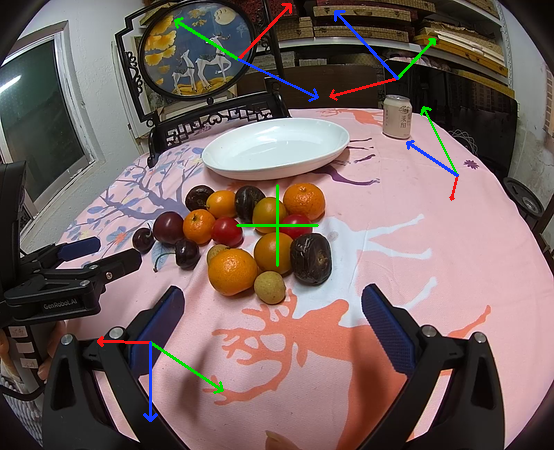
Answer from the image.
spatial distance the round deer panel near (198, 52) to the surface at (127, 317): 22.3 inches
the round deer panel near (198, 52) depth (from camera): 14.6 inches
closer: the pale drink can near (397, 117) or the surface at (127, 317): the surface at (127, 317)
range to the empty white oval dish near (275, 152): 14.6 inches
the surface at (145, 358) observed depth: 2.4 inches
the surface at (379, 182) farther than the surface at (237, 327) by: 4.3 inches
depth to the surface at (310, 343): 5.3 inches
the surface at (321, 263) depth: 6.5 inches
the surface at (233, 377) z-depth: 4.8 inches
